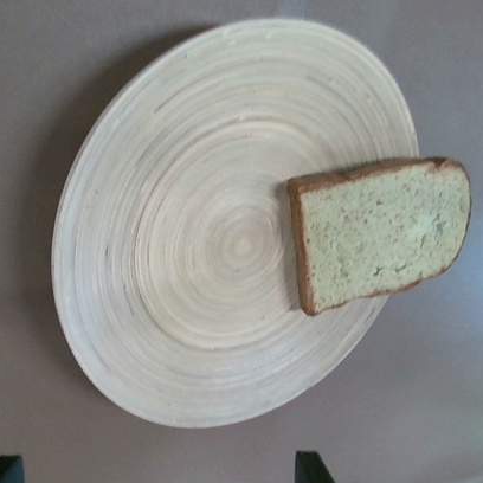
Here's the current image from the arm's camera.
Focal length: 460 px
The plate near (185, 324) to the bread near (380, 227), how far? Reply in plain English.
Approximately 17.1 cm.

Teleop here, how wide is the bread near (380, 227) so I can set the jaws? Reply in plain English.
About 14.5 cm across.

What's the depth to the bread near (380, 227)? Reply in plain English.
Roughly 35.9 cm.

